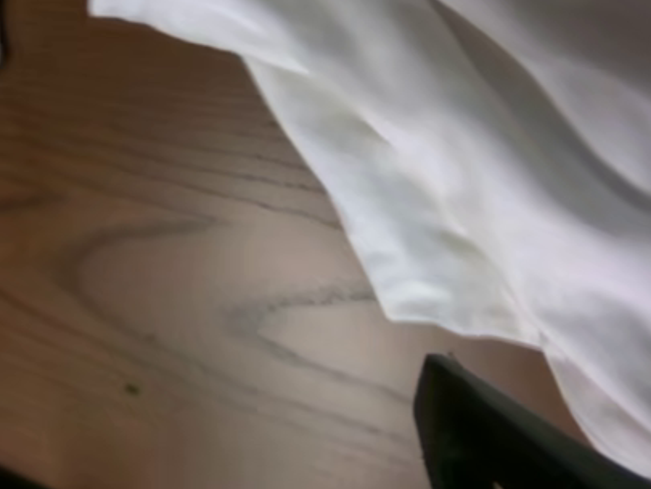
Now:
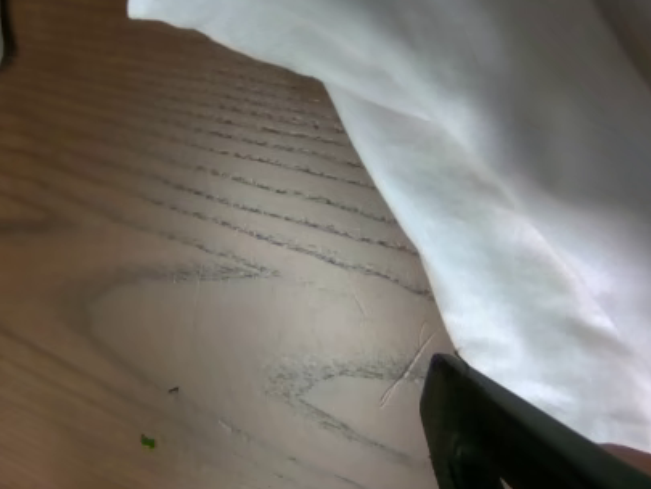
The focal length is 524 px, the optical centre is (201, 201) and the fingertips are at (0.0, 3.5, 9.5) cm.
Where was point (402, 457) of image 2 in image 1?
[338, 375]
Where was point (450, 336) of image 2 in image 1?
[356, 255]
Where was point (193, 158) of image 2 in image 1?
[154, 131]
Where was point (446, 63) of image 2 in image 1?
[317, 34]
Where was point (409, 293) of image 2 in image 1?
[326, 226]
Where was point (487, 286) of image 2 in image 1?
[374, 207]
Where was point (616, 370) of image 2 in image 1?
[481, 270]
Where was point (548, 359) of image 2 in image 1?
[425, 261]
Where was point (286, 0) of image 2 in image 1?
out of view
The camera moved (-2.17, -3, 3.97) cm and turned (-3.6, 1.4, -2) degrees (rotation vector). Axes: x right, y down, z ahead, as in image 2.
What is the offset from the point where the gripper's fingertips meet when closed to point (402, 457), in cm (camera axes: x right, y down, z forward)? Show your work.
Match in image 1: (338, 375)
Lens distortion: small
Corrected for the turn = (338, 375) rotated by (3.6, -1.4, 2) degrees = (317, 343)
Shift in y = 343 − 457 = -114 px
Pixels from centre = 343 − 201 = 142 px
Depth = (focal length × move down − pixels from centre × move ahead) / shift = (524 × (-3) − 142 × 3.97) / (-114) = (-1572 − 563.74) / (-114) = -2135.74 / (-114) = 18.7 cm
Right of the camera = (x − centre x) × depth / focal length = (402 − 201) × 18.7 / 524 = 7.2 cm
Down from the camera = (y − centre y) × depth / focal length = (457 − 201) × 18.7 / 524 = 9.1 cm
From the fingertips = (right, down, depth) − fingertips = (7.2, 9.1, 18.7) − (0.0, 3.5, 9.5) = (7.2, 5.6, 9.2) cm
Between the fingers? no
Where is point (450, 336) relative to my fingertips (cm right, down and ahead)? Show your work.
Match in image 1: (356, 255)
Lens distortion: small
Corrected for the turn = (356, 255) rotated by (3.6, -1.4, 2) degrees = (340, 227)
Shift in x = 340 − 450 = -110 px
Pixels from centre = 340 − 201 = 139 px
Depth = (focal length × move right − pixels from centre × move ahead) / shift = (524 × (-2.17) − 139 × 3.97) / (-110) = (-1137.08 − 551.83) / (-110) = -1688.91 / (-110) = 15.4 cm
Right of the camera = (x − centre x) × depth / focal length = (450 − 201) × 15.4 / 524 = 7.3 cm
Down from the camera = (y − centre y) × depth / focal length = (336 − 201) × 15.4 / 524 = 4.0 cm
From the fingertips = (right, down, depth) − fingertips = (7.3, 4.0, 15.4) − (0.0, 3.5, 9.5) = (7.3, 0.5, 5.9) cm
Between the fingers? no
